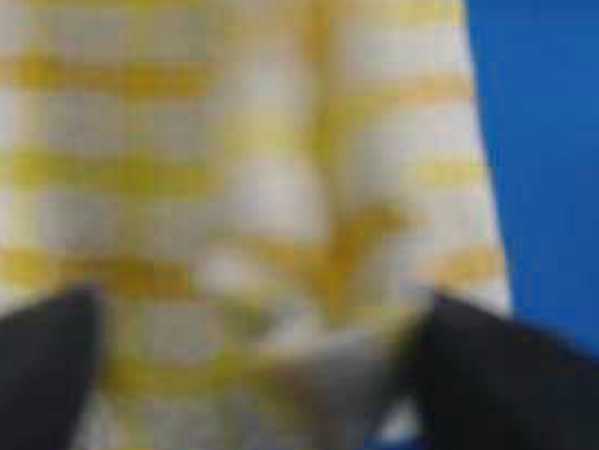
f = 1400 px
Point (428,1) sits 7.6 inches from the camera.
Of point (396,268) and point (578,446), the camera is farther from point (396,268).
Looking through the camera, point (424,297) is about 6.0 inches away.
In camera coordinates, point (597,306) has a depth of 7.8 inches.
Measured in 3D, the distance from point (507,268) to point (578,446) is 3.6 inches.
